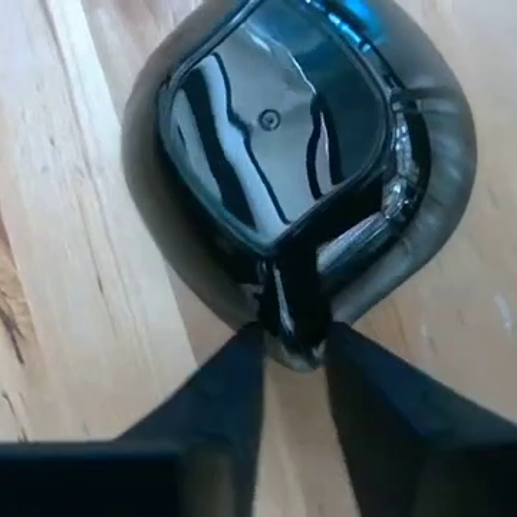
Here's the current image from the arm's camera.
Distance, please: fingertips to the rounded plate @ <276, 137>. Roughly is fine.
0.05 m
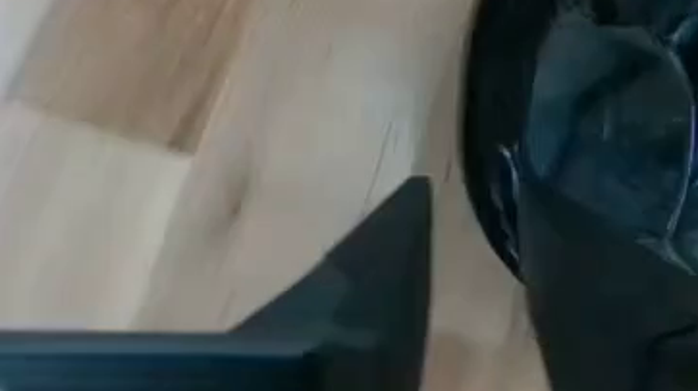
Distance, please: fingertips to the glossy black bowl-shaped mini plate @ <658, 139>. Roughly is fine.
0.03 m
